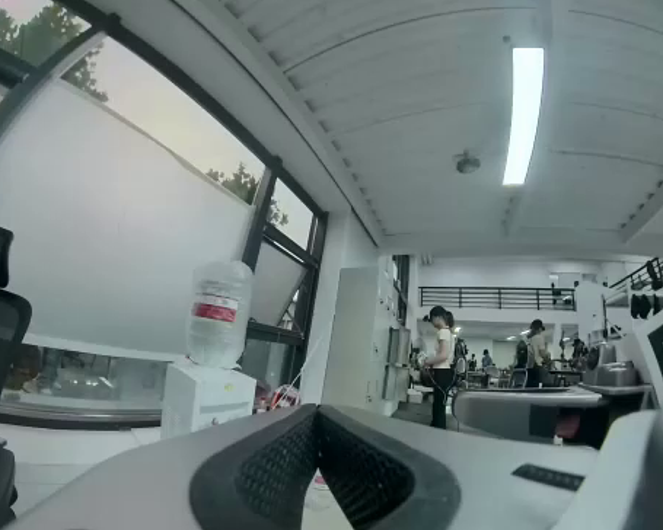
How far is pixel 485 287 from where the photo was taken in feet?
13.494

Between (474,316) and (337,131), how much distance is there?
4180 mm

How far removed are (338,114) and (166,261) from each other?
5.219ft

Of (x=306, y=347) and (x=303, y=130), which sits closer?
(x=303, y=130)

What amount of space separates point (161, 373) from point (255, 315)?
801 millimetres

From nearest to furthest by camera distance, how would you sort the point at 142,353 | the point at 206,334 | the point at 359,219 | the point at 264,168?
1. the point at 206,334
2. the point at 142,353
3. the point at 264,168
4. the point at 359,219

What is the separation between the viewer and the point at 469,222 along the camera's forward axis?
255.1 centimetres

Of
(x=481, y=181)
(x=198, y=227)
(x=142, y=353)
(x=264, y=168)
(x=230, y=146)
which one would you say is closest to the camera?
(x=142, y=353)

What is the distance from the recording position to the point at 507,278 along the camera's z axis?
3.987 meters

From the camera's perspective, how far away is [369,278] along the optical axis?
1942 mm

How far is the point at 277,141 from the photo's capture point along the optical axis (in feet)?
5.260

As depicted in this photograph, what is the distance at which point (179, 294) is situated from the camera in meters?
1.089

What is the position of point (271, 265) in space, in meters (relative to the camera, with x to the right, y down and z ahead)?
(-0.488, 0.000, 1.772)

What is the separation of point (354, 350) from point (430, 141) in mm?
1882

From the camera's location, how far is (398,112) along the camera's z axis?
1.537 metres

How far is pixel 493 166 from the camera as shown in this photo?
1.777 meters

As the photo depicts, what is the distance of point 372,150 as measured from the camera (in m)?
1.891

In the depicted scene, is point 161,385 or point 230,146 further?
point 230,146

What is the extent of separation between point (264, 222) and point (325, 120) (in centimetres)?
95.5

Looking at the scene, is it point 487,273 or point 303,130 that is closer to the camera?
point 303,130

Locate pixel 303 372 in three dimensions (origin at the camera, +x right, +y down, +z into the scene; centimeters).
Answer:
(-25.3, 99.7, 188.5)

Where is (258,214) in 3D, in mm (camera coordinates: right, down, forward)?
(-522, -375, 1558)

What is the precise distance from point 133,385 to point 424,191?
286.4cm
